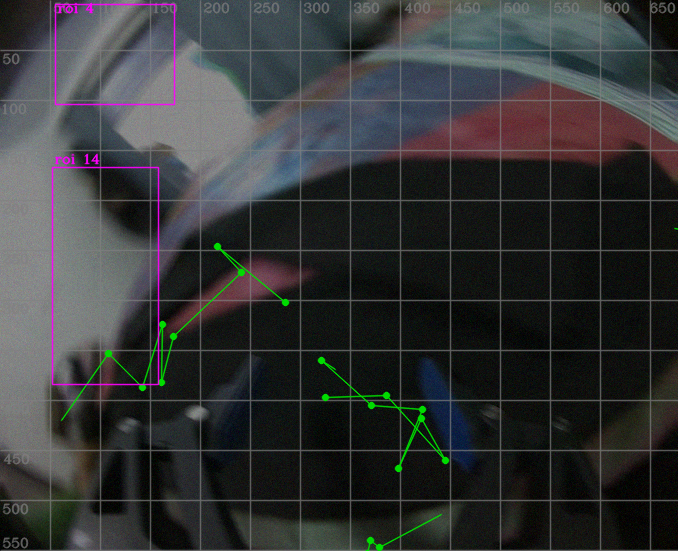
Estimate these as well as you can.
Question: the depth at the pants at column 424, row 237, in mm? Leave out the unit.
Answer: 170

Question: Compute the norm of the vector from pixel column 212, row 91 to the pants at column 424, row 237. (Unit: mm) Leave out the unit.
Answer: 4064

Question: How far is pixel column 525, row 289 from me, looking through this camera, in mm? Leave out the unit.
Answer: 116

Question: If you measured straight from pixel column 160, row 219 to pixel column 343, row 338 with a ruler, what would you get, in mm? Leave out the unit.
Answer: 3278

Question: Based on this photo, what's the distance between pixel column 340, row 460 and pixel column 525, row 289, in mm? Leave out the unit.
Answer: 135

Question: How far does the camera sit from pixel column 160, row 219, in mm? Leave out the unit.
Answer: 2483

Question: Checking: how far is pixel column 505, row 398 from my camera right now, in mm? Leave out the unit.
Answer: 97

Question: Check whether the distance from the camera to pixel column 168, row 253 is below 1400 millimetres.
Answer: Yes.

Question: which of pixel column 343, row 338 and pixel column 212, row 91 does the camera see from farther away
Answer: pixel column 212, row 91

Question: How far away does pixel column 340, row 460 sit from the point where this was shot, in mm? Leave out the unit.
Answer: 120

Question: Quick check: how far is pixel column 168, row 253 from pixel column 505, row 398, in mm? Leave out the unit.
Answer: 701

